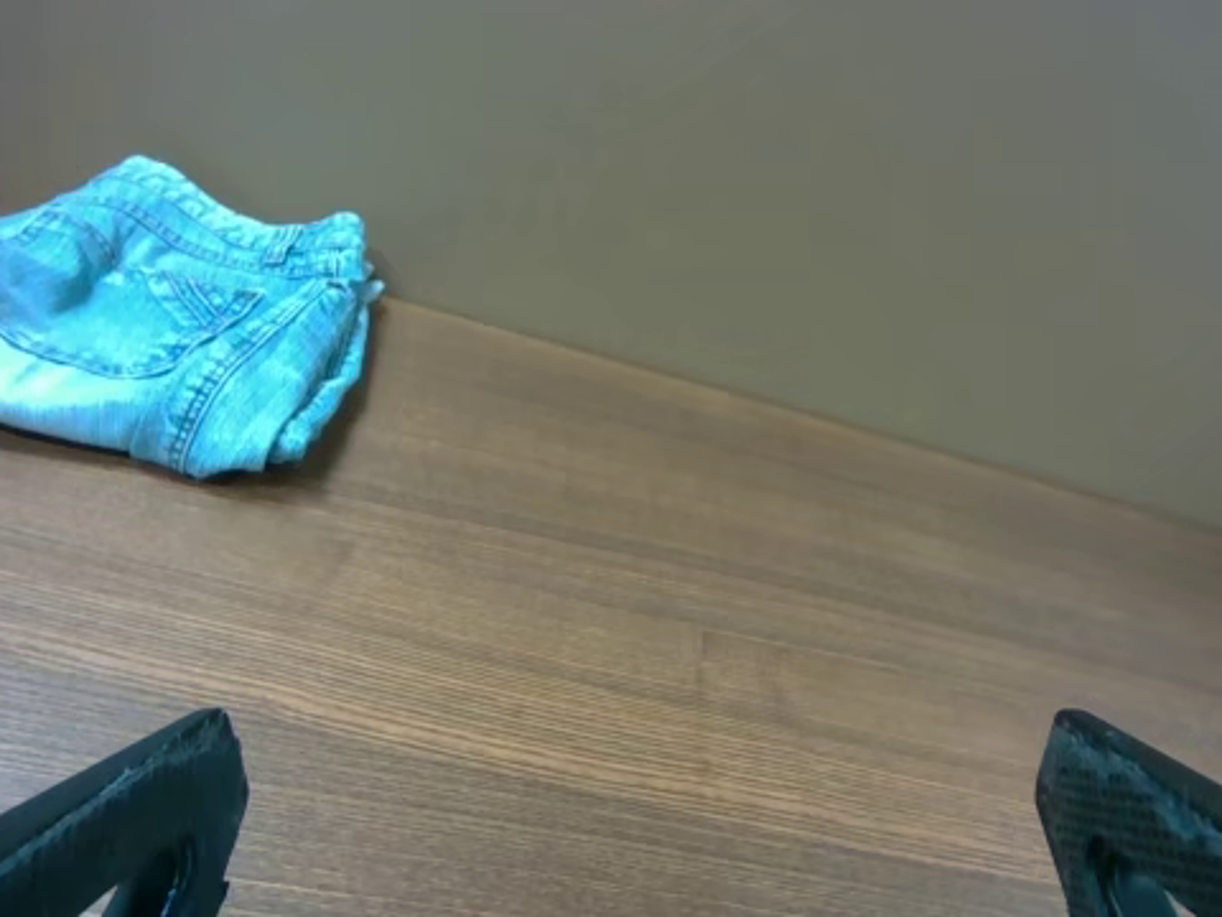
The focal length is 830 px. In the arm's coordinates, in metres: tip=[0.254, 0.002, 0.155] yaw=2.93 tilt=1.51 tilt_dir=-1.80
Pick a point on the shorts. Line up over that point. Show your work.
Shorts: at (126, 314)
Where the gripper would land: below the image
Offset right in the image ≈ -0.241 m
Offset up in the image ≈ 0.341 m
Image right, in the arm's axes = (cos(yaw), sin(yaw)) = (cos(2.93), sin(2.93)) = (-0.978, 0.210)
Image up, in the arm's axes = (-sin(yaw), cos(yaw)) = (-0.210, -0.978)
Move = offset right · image right + offset up · image up = -0.241 · (-0.978, 0.210) + 0.341 · (-0.210, -0.978) = (0.164, -0.384) m
Goal = tip + move = (0.254, 0.002) + (0.164, -0.384) = (0.418, -0.382) m
Length of the move = √(0.164² + (-0.384)²) = 0.418 m
Lined up to begin with (within 0.02 m)? 0.418 ≥ 0.02, so no
